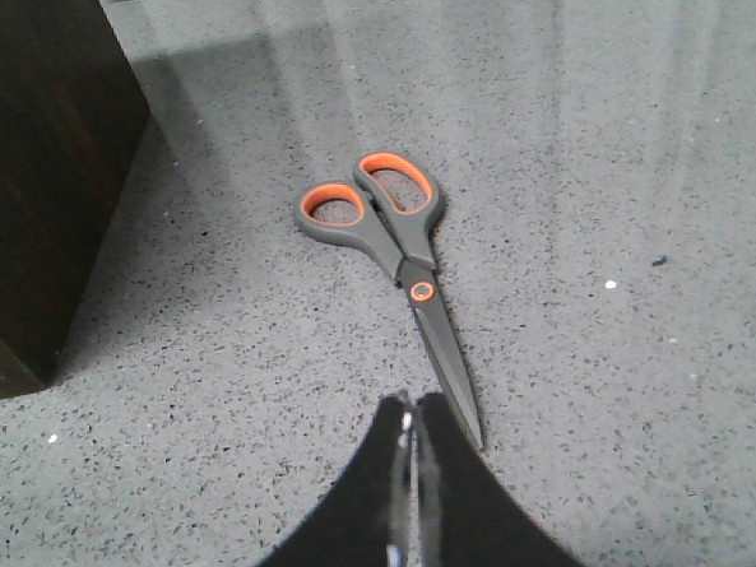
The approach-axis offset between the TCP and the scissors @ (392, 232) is 21.6 cm.
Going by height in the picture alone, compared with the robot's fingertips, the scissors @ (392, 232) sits higher.
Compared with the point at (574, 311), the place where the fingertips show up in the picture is lower.
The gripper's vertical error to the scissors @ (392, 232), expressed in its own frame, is 2.6 cm down.
